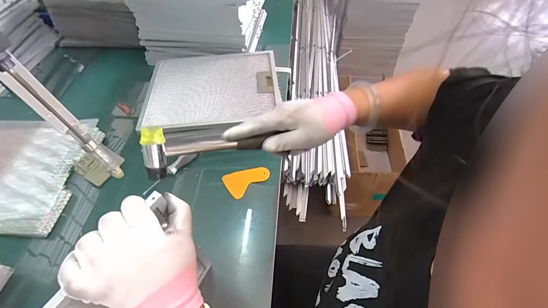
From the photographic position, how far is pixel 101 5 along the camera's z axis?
0.832 m

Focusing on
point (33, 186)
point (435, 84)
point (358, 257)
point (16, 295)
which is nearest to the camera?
point (358, 257)

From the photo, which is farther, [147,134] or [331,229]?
[331,229]

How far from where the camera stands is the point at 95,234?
24.9cm

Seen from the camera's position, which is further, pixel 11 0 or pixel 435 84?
pixel 11 0

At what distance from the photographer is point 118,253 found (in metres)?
0.248

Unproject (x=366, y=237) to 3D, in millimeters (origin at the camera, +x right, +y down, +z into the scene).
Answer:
(101, 92, 298)

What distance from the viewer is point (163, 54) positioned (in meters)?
0.877

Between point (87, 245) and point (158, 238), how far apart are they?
2.30 inches

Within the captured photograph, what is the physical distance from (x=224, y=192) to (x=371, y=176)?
53.8 cm

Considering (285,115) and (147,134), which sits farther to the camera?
(285,115)

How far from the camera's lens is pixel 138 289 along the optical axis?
0.253 metres

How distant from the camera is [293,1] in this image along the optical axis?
1.256 metres

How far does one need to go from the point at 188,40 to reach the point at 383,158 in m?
0.905

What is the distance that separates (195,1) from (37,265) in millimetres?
704

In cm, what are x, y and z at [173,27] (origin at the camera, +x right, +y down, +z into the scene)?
(-29.4, -36.9, 79.5)

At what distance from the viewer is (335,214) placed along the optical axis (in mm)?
1280

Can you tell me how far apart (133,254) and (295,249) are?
51.4cm

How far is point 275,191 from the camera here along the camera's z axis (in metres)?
0.622

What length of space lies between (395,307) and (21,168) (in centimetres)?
80.6

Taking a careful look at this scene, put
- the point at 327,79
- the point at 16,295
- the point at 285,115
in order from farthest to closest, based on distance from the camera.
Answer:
the point at 327,79 > the point at 16,295 > the point at 285,115

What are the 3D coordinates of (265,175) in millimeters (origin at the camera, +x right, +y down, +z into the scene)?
(-19, 51, 631)

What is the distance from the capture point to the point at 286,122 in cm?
35.1
